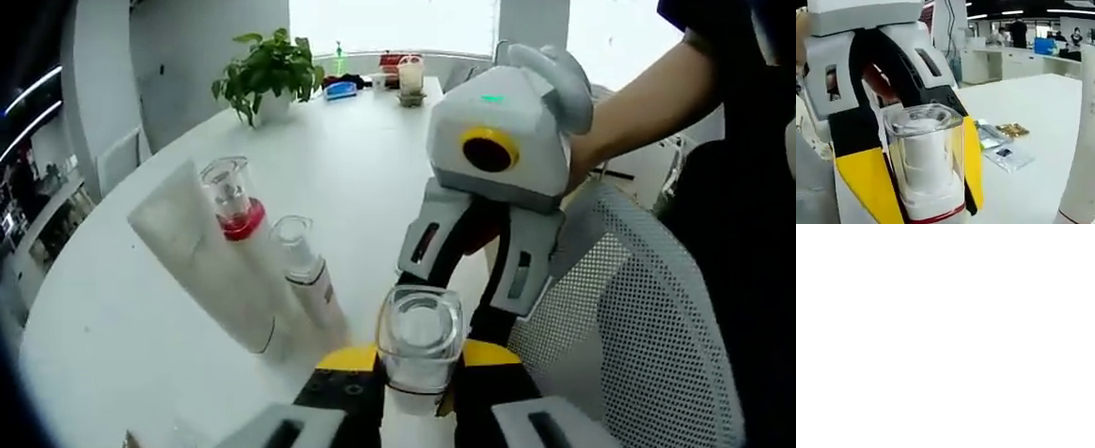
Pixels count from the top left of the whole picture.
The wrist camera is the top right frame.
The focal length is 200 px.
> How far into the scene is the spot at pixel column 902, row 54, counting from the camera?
11.8 centimetres.
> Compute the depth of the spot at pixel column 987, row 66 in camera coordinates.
380.7 centimetres.
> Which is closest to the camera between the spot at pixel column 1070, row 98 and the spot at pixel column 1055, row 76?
The spot at pixel column 1070, row 98.
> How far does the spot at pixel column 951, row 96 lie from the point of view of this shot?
11.2 centimetres.
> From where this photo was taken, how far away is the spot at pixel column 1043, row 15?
464.6 centimetres.
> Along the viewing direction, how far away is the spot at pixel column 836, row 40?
10.7 centimetres.
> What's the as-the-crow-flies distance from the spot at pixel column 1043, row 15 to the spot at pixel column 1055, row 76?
492.4 centimetres.
